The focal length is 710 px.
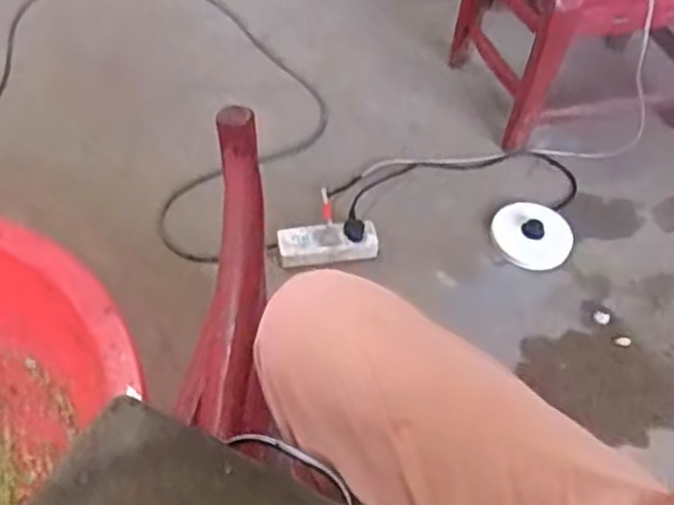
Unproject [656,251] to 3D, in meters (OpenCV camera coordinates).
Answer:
(0.505, -0.002, 1.127)

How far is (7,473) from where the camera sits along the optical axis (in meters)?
0.854

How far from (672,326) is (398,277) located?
40.8 cm

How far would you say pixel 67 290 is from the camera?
856 millimetres

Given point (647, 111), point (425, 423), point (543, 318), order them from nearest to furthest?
point (425, 423)
point (543, 318)
point (647, 111)

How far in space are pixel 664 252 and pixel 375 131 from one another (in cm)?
52.8

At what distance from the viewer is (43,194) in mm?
1147

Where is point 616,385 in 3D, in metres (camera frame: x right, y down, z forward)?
(0.390, 0.185, 0.993)

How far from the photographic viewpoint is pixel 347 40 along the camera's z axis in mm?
1290

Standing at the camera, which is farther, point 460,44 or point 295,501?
point 460,44

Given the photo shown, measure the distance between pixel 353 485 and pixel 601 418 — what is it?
24.08 inches

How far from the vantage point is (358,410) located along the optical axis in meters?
0.464

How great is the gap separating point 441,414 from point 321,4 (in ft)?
3.610

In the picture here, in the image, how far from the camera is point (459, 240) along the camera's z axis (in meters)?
1.119

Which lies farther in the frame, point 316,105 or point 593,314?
point 316,105

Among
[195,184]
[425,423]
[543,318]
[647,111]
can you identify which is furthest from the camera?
[647,111]

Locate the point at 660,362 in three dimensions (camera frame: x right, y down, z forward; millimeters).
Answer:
(461, 157, 1013)

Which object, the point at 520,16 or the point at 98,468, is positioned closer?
the point at 98,468

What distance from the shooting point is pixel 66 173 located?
3.803 feet

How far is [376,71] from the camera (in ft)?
4.153

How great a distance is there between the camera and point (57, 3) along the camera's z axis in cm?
130.3

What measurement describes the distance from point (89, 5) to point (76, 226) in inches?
17.96

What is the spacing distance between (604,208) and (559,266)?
0.150 metres
